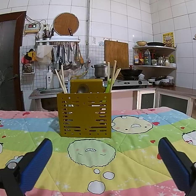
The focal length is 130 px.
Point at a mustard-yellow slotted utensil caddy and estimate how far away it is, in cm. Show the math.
Position in the image: (85, 115)
Opposite edges: (58, 115), (111, 115)
Size in the image = 111 - 58 = 53 px
True size ≈ 15.0 cm
Distance = focal length × true size / size in the image = 130 × 15.0 / 53 = 36.8 cm
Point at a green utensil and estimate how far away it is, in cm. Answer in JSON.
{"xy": [108, 86], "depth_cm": 38.5}
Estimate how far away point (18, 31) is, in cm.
125.8
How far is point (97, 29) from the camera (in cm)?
173.3
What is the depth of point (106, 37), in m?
1.826
